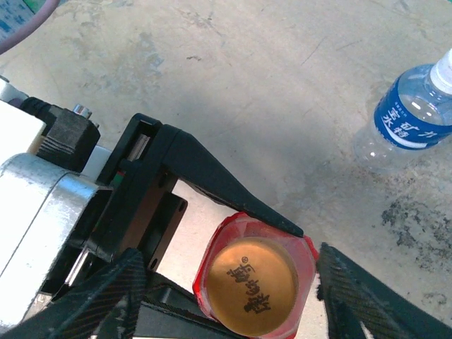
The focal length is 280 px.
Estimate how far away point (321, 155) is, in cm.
33.7
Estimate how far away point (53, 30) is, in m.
0.45
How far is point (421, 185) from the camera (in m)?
0.32
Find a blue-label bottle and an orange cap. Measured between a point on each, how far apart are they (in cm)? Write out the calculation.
Blue-label bottle: at (413, 114), depth ≈ 22.0 cm
Orange cap: at (253, 286), depth ≈ 9.3 cm
Gap in the image plane ≈ 16.4 cm
Depth gap = 22.0 - 9.3 = 12.7 cm
Total distance = sqrt(gap in the image plane^2 + depth gap^2) = sqrt(16.4^2 + 12.7^2) = 20.7 cm
